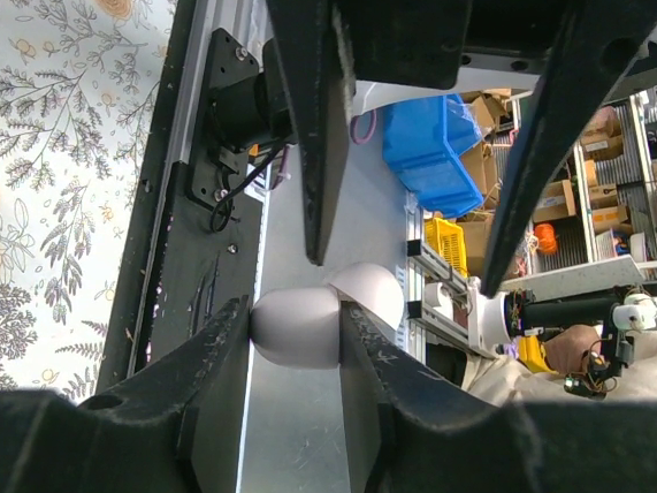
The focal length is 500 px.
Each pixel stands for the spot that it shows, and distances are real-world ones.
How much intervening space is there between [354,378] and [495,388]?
110.8 cm

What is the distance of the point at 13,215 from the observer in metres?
0.318

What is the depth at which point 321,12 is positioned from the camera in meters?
0.137

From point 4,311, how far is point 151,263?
0.131 m

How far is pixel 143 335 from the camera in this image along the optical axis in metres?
0.397

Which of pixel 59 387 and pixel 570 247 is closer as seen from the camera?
pixel 59 387

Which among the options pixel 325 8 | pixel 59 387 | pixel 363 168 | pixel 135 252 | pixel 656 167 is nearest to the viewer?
pixel 325 8

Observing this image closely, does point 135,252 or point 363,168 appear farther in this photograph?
point 363,168

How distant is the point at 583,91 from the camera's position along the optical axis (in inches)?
5.15

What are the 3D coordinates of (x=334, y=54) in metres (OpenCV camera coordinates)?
(0.002, -0.059, 0.152)

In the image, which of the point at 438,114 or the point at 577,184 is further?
the point at 577,184

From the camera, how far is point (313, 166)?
0.158m

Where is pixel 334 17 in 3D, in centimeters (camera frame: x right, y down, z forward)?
(0.2, -6.8, 14.8)

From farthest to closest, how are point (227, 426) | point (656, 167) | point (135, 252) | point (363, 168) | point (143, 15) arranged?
point (656, 167) > point (363, 168) > point (143, 15) > point (135, 252) > point (227, 426)

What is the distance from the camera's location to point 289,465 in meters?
0.520

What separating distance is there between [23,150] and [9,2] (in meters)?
0.107

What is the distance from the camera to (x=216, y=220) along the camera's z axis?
18.67 inches

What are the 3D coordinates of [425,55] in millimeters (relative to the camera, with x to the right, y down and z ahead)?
(33, -66, 175)

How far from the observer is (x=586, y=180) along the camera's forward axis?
12.502ft

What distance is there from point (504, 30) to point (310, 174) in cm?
8.0

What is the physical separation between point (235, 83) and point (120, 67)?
0.363ft

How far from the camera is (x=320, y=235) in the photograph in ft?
0.561

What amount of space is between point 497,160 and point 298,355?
404.3 centimetres
